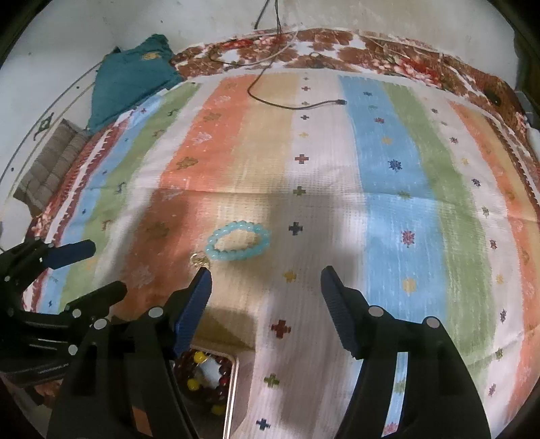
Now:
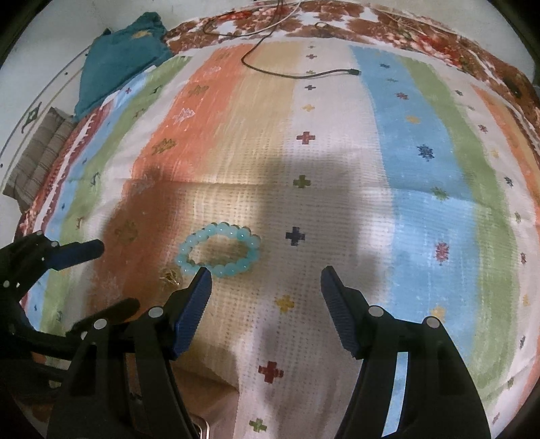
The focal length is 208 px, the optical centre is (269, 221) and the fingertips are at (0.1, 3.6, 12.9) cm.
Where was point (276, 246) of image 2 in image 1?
[282, 236]
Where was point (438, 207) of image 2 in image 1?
[403, 205]
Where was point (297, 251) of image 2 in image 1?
[297, 239]
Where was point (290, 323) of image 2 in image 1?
[294, 290]
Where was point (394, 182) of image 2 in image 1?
[367, 189]
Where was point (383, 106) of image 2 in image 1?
[363, 131]
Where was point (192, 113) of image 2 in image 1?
[209, 137]
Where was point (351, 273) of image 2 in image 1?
[338, 253]
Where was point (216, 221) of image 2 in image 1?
[237, 220]
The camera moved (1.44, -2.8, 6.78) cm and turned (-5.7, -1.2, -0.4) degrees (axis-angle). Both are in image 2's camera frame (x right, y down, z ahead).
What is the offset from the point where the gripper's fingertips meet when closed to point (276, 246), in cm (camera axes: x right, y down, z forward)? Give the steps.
In image 1: (282, 236)
Lens distortion: small
Without the rotation = (282, 236) rotated by (5.7, 1.2, 0.4) degrees = (286, 215)
Parallax in y = 215 − 246 = -31 px
Pixels from centre = 215 − 221 = -6 px
Depth = (focal length × move down − pixels from centre × move ahead) / parallax = (208 × (-2.8) − (-6) × 6.78) / (-31) = (-582.4 − (-40.68)) / (-31) = -541.72 / (-31) = 17.5 cm
Right of the camera = (x − centre x) × depth / focal length = (276 − 269) × 17.5 / 208 = 0.6 cm
Down from the camera = (y − centre y) × depth / focal length = (246 − 221) × 17.5 / 208 = 2.1 cm
Offset = (right, down, depth) − fingertips = (0.6, 2.1, 17.5) − (0.1, 3.6, 12.9) = (0.5, -1.5, 4.6) cm
Between the fingers? no
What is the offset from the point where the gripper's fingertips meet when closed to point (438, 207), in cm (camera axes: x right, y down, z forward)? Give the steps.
In image 1: (403, 205)
Lens distortion: too large to triangulate
Estimated depth ≈ 15.3 cm
Right of the camera ≈ 16.6 cm
Down from the camera ≈ -1.3 cm
Offset = (right, down, depth) − fingertips = (16.6, -1.3, 15.3) − (0.1, 3.6, 12.9) = (16.5, -4.9, 2.4) cm
Between the fingers? no
